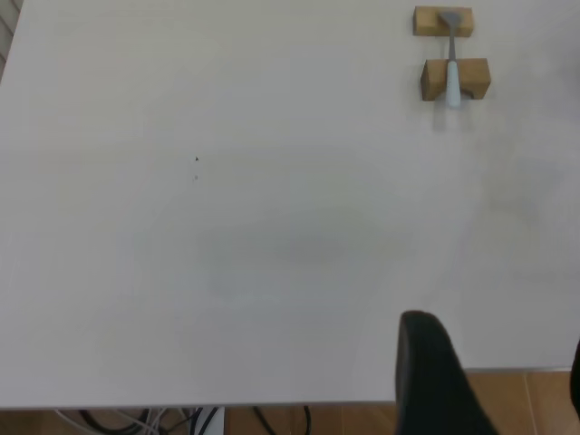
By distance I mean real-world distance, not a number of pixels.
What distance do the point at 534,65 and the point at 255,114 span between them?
0.987 feet

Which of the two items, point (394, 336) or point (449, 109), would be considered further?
point (449, 109)

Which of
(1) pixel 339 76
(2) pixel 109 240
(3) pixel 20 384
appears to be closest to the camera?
(3) pixel 20 384

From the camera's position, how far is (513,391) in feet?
4.00

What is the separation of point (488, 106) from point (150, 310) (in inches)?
15.36

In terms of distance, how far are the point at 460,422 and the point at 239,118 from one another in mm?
519

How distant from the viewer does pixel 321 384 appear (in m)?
0.46

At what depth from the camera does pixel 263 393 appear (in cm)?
46.1

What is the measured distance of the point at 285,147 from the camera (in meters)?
0.56

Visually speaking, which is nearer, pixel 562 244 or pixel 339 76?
pixel 562 244

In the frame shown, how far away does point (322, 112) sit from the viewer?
1.893 ft

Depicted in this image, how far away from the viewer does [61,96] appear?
1.948 feet

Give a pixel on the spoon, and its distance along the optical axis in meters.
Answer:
(450, 54), 0.592 meters

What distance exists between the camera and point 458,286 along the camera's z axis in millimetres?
495

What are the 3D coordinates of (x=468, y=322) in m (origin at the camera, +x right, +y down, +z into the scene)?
(0.149, 0.085, 0.481)

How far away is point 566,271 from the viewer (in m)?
0.50

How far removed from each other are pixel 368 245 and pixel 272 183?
11.2cm

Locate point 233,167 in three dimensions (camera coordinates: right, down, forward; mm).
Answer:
(-62, -57, 552)
